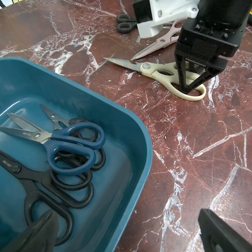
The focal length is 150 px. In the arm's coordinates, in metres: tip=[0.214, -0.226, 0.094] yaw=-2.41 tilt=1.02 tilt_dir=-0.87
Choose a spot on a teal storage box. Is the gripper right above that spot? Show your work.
Teal storage box: pixel (145, 141)
Spot straight below the gripper: (127, 216)
Offset right in the image ≈ 0.018 m
Offset up in the image ≈ 0.060 m
Image right, in the arm's axes = (cos(yaw), sin(yaw)) = (cos(-2.41), sin(-2.41)) = (-0.744, -0.668)
Image up, in the arm's axes = (-sin(yaw), cos(yaw)) = (0.668, -0.744)
Move = offset right * image right + offset up * image up = 0.018 * (-0.744, -0.668) + 0.060 * (0.668, -0.744) = (0.027, -0.057) m
Goal = tip + move = (0.214, -0.226) + (0.027, -0.057) = (0.241, -0.283) m
Distance to move = sqrt(0.027^2 + (-0.057)^2) = 0.063 m
Lined up (within 0.02 m)? 0.063 >= 0.02, so no
